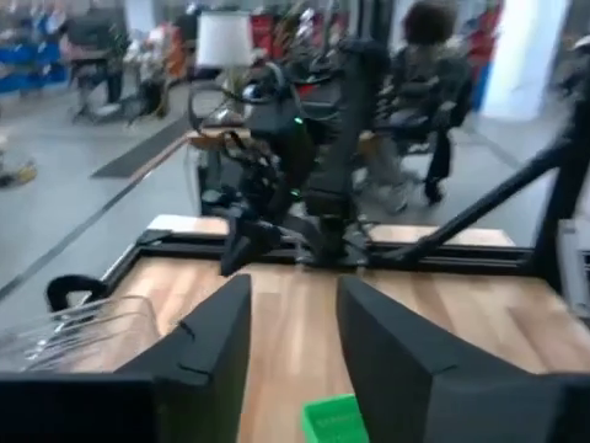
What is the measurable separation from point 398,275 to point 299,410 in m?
0.330

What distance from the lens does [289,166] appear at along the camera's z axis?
50.7 centimetres

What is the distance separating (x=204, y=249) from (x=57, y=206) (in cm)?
267.8

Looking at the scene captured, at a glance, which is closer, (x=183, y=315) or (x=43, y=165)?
(x=183, y=315)

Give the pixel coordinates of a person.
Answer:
[428, 86]

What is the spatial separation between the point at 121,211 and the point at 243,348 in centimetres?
300.6

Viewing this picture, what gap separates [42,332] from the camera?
0.547 m

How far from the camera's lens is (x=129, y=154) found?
13.058 feet

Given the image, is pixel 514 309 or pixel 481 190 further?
pixel 481 190

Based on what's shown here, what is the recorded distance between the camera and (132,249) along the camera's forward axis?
2.387 feet

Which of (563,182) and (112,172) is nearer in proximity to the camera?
(563,182)

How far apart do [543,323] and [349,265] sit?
0.970 feet

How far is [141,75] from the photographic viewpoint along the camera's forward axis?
4.735 meters

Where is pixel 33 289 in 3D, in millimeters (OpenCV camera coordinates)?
(-1366, 357, 1963)

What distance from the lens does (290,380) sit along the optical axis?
497mm

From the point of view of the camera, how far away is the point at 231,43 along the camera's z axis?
1.633 metres

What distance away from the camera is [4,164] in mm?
3465

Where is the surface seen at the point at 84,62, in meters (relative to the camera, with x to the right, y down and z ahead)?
(-2.520, -1.905, 4.549)
